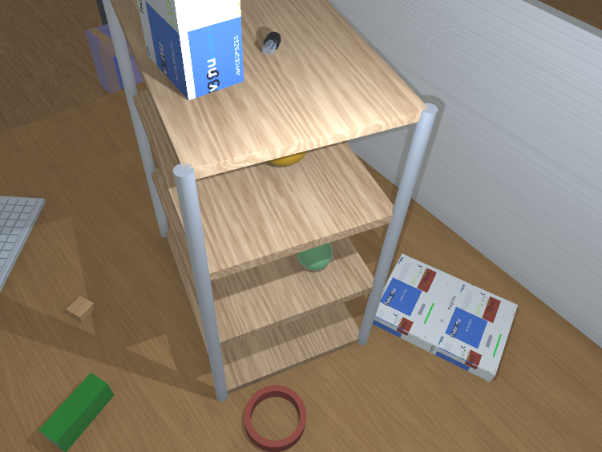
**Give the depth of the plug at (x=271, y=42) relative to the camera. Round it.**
57 centimeters

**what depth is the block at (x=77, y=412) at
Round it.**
76 centimeters

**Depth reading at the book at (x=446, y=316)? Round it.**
92 centimeters

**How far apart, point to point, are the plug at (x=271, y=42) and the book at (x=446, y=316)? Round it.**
58 centimeters

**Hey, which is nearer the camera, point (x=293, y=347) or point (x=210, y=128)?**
point (x=210, y=128)

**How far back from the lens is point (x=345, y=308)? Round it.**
93 centimeters

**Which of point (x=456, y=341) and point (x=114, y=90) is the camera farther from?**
point (x=114, y=90)

